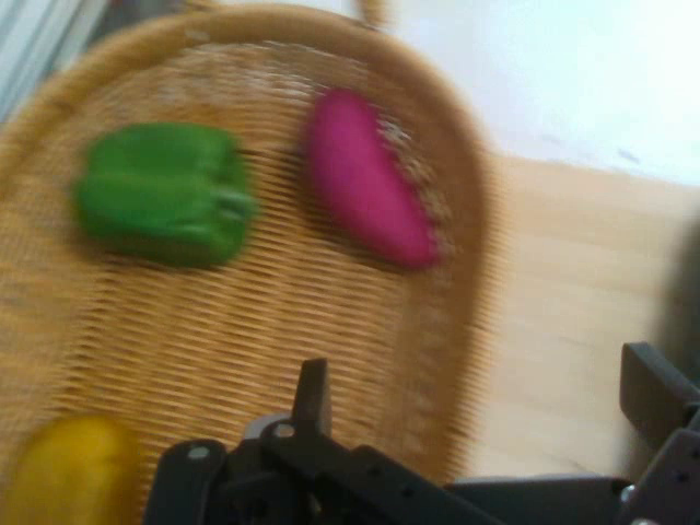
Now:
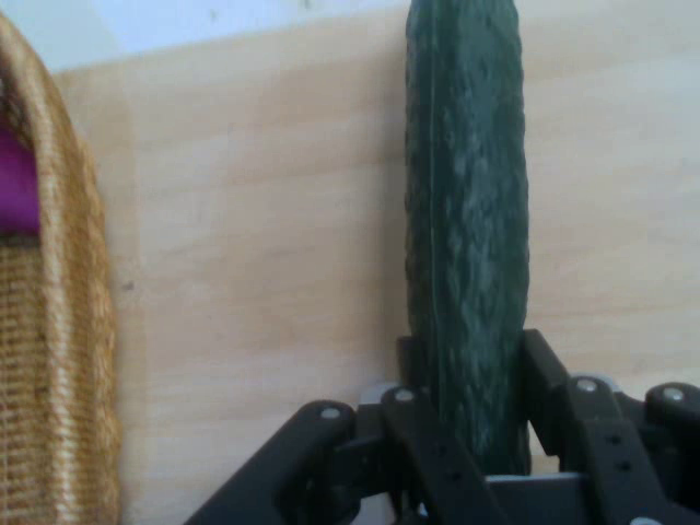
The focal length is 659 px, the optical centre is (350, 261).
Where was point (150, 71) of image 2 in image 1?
[507, 166]
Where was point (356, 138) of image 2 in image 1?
[662, 274]
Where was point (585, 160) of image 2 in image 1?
out of view
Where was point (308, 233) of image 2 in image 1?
[606, 334]
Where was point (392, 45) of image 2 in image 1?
out of view
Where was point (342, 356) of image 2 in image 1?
[612, 437]
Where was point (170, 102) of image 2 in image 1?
[517, 194]
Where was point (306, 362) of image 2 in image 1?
[581, 432]
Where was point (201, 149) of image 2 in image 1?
[534, 239]
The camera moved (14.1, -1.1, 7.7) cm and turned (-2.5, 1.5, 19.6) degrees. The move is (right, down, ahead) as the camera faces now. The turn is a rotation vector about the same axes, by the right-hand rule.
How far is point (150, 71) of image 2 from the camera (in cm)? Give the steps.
Match in image 1: (507, 166)
Lens distortion: small
Without the rotation = (507, 166) rotated by (2.5, -1.5, -19.6) degrees = (445, 93)
Shift in x = 445 - 150 = 295 px
Pixels from centre = 445 - 350 = 95 px
Depth = (focal length × move right - pixels from centre × move ahead) / shift = (659 × 14.1 - 95 × 7.7) / 295 = (9291.9 - 731.5) / 295 = 8560.4 / 295 = 29.0 cm
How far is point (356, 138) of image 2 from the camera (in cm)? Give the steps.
Match in image 1: (662, 274)
Lens distortion: small
Without the rotation = (662, 274) rotated by (2.5, -1.5, -19.6) degrees = (624, 144)
Shift in x = 624 - 356 = 268 px
Pixels from centre = 624 - 350 = 274 px
Depth = (focal length × move right - pixels from centre × move ahead) / shift = (659 × 14.1 - 274 × 7.7) / 268 = (9291.9 - 2109.8) / 268 = 7182.1 / 268 = 26.8 cm
